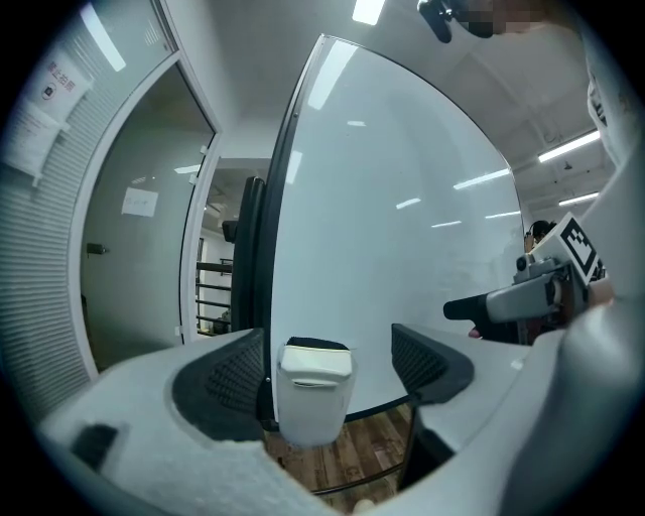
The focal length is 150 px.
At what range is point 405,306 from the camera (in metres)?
0.195

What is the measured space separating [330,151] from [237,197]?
443.3 centimetres

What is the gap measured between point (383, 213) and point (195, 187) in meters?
1.679

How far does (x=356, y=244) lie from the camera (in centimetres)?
17.7

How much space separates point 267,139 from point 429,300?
76.08 inches

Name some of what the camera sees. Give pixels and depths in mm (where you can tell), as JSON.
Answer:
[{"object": "eraser", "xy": [317, 346], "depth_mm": 115}, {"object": "whiteboard box", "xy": [313, 399]}]

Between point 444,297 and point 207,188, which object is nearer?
point 444,297

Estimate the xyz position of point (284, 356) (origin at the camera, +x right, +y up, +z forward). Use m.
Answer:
(-0.032, -0.078, 0.104)

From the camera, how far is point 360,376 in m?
0.175

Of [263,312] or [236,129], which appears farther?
[236,129]

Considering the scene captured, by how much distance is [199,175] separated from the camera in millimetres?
1096

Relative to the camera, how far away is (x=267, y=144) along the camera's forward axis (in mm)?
1351

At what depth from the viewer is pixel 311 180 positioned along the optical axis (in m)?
0.165

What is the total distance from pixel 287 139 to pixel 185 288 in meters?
1.573

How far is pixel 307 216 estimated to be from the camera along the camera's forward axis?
0.533ft

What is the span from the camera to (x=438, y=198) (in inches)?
8.75

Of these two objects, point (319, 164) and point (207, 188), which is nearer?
point (319, 164)

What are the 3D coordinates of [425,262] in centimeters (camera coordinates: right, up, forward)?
(15.3, -0.9, 20.7)
